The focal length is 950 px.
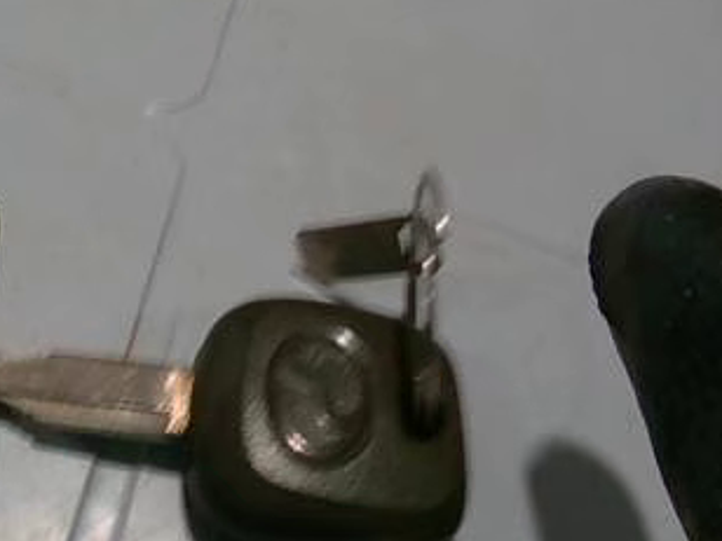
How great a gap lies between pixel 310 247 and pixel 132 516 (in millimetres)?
51

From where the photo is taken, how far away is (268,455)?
0.12 m

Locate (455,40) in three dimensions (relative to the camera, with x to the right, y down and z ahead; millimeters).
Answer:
(19, -47, 198)

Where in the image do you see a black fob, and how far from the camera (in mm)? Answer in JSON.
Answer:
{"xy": [319, 418], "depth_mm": 120}

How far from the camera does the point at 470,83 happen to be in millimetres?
189

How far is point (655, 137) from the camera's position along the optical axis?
19.2 cm

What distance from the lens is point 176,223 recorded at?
0.15m

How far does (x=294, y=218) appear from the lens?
0.15 meters

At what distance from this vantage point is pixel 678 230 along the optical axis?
9.5cm

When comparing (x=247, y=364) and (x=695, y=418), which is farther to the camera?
(x=247, y=364)

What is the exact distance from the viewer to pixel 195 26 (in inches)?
7.11

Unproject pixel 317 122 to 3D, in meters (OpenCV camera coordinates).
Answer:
(-0.008, -0.026, 0.170)

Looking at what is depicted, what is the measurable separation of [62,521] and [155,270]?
4.0 centimetres

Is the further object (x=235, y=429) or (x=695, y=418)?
(x=235, y=429)

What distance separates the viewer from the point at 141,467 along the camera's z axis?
0.396 feet

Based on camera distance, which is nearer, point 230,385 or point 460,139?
point 230,385

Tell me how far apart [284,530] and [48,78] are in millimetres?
92

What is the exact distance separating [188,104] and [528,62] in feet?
0.24
